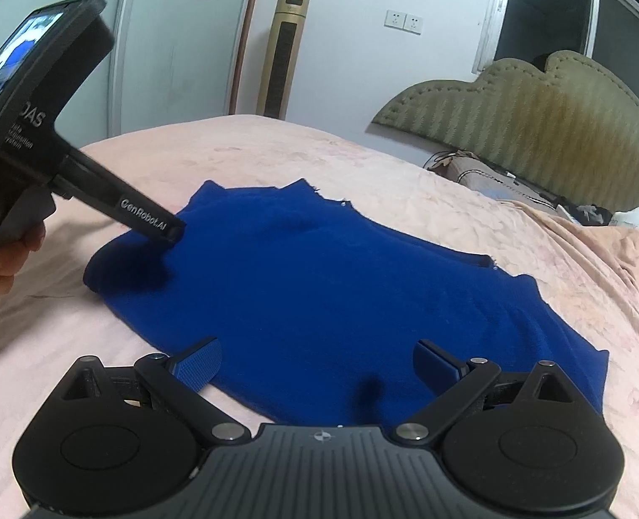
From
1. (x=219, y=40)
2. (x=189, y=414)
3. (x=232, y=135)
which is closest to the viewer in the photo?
(x=189, y=414)

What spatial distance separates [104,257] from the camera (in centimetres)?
19.5

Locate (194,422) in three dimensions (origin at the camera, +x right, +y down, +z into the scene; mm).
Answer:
(-28, 36, 59)

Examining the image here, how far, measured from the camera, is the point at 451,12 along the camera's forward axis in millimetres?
1009

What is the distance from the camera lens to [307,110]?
1.412 metres

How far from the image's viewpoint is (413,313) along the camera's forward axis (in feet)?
0.783

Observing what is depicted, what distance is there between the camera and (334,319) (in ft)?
0.731

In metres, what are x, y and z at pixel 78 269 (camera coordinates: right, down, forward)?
(-0.201, 0.007, 0.205)

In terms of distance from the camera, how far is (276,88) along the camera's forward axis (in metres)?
1.162

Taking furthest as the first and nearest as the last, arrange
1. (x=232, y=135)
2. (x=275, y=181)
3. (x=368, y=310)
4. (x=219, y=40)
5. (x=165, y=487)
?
(x=219, y=40), (x=232, y=135), (x=275, y=181), (x=368, y=310), (x=165, y=487)

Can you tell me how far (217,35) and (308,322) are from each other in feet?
4.727

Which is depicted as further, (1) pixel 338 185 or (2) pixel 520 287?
(1) pixel 338 185

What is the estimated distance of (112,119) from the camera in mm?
788

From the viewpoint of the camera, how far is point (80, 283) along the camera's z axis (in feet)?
0.634

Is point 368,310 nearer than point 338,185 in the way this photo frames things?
Yes

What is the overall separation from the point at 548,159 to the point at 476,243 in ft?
4.083

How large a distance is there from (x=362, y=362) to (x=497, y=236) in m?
0.381

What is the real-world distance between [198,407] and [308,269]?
0.648 feet

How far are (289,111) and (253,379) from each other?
4.921ft

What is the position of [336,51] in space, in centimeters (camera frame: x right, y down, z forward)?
(7.6, -96.9, 123.2)

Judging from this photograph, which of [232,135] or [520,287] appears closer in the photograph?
[520,287]

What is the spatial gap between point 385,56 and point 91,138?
123.7 centimetres

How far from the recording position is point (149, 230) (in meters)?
0.144
